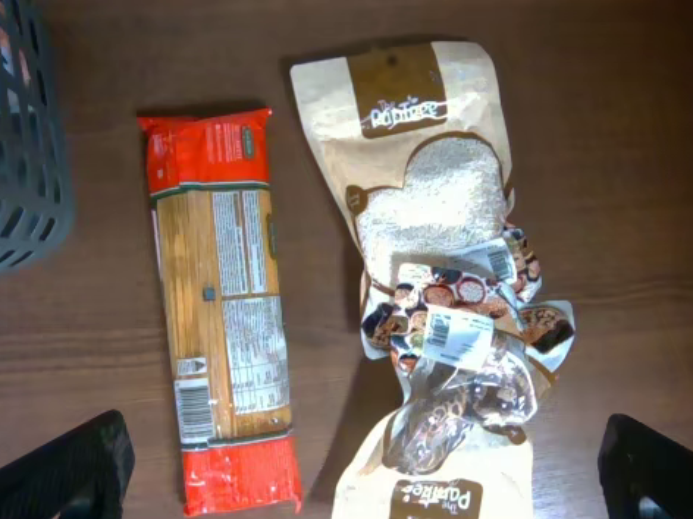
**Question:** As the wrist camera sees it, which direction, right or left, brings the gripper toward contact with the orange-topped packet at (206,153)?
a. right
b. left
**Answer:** b.

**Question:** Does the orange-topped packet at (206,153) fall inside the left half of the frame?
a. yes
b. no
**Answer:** a.

